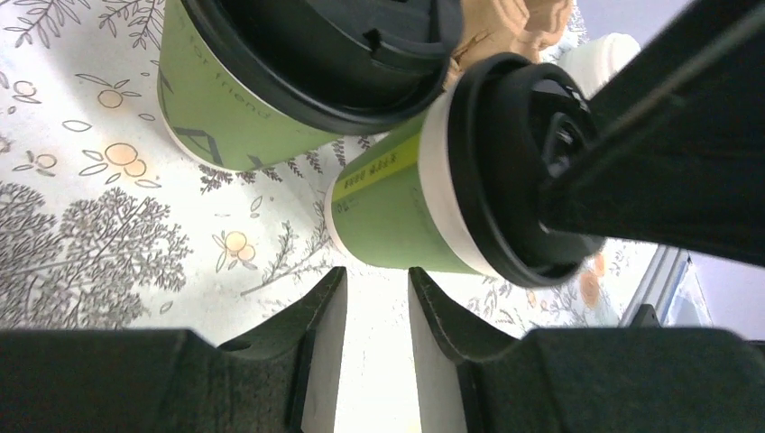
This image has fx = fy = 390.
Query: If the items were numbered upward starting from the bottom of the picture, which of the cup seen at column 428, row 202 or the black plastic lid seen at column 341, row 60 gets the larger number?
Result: The black plastic lid.
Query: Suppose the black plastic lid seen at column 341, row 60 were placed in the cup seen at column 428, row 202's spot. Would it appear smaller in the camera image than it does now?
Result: Yes.
